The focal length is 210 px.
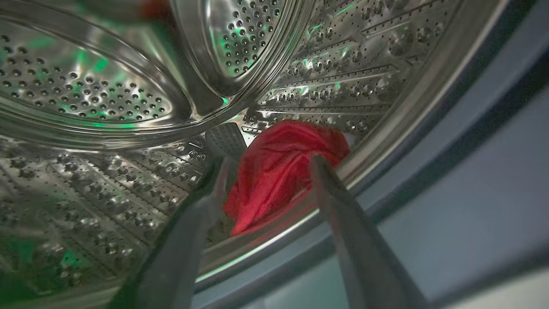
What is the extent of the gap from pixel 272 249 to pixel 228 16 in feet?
1.069

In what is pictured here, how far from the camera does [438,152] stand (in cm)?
12.9

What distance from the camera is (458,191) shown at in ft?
0.390

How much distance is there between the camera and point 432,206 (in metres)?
0.130

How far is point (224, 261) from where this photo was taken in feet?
0.615

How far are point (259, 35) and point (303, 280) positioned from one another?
0.350m

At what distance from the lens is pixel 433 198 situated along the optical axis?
0.131 metres

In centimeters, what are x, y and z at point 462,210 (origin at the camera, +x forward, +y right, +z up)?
(11.6, 10.8, -3.5)

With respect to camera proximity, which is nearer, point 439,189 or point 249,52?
point 439,189

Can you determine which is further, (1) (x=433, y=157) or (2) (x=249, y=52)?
(2) (x=249, y=52)

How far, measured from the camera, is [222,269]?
0.601 feet

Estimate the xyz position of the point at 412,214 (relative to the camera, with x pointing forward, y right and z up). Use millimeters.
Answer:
(140, 94, -44)

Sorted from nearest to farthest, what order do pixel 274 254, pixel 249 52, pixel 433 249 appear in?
pixel 433 249, pixel 274 254, pixel 249 52

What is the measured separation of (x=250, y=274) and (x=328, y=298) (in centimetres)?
6.6

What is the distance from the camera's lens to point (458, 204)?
118 mm

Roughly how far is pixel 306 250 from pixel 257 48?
325mm

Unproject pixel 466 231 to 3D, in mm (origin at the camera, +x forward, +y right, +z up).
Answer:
(113, 108, -46)

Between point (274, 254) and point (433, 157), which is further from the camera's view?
point (274, 254)

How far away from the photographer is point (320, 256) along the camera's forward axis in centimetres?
17.2

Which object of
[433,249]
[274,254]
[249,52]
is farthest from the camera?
[249,52]

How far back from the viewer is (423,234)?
5.18 inches

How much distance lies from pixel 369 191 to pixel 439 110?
73 mm

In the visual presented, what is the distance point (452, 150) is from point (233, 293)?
0.188 meters
